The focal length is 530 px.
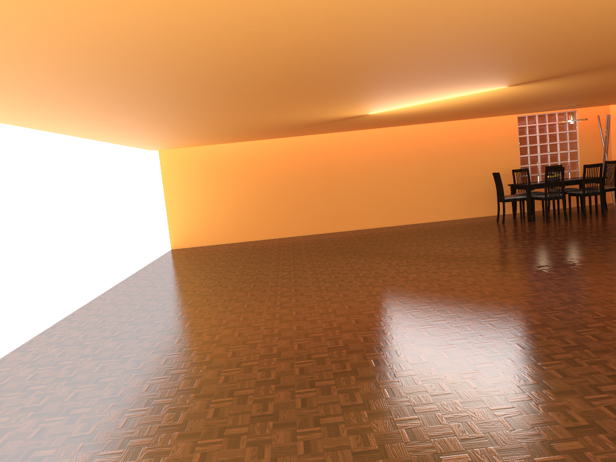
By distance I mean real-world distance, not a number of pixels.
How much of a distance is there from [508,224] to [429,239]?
163 cm

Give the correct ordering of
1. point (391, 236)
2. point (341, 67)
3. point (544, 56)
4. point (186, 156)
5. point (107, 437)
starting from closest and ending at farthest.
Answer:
point (107, 437)
point (341, 67)
point (544, 56)
point (391, 236)
point (186, 156)

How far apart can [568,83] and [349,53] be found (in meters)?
3.48

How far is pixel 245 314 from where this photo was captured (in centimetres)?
436

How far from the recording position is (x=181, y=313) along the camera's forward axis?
182 inches

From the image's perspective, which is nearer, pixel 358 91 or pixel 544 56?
pixel 544 56

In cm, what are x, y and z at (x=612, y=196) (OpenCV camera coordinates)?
(529, -60, 928)

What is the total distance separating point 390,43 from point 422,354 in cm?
172

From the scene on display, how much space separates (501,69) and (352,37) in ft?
6.31

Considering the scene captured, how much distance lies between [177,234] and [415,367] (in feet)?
23.5

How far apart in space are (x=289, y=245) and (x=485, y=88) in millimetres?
4150

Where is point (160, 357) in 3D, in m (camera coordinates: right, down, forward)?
(-0.96, 0.82, 3.46)

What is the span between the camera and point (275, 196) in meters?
9.39

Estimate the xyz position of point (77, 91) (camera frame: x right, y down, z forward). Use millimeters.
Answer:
(-1391, -840, 3217)

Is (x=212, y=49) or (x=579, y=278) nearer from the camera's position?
(x=212, y=49)

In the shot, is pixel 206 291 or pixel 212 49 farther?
pixel 206 291

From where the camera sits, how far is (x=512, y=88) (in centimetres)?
530

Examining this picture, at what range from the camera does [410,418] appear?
229 cm

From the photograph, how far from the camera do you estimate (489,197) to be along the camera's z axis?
9544 millimetres

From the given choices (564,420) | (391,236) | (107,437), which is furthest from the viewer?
(391,236)

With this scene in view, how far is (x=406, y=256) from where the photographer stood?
20.6 ft

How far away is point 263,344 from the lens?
3.52 m

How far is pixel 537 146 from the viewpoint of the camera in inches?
374
